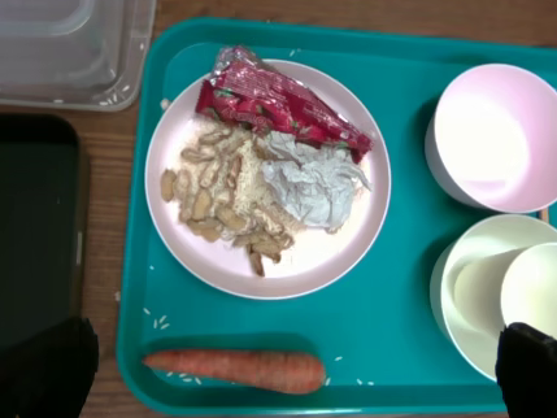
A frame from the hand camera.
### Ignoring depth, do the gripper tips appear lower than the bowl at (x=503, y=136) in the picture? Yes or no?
Yes.

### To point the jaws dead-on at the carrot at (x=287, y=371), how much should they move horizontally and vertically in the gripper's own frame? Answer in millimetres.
Left: 8mm, down: 169mm.

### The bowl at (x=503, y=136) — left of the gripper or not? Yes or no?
No.

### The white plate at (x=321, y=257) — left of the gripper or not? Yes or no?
No.

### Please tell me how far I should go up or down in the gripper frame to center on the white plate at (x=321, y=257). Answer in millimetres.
Down: 119mm.

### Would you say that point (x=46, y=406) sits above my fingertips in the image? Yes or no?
No.

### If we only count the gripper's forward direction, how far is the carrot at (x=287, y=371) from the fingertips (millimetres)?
Approximately 135mm.

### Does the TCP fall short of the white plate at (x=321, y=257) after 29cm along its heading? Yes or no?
No.

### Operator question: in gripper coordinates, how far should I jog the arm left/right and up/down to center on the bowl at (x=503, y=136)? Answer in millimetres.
Right: 177mm, down: 47mm.

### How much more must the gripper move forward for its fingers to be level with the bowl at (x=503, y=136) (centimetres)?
Approximately 28cm.

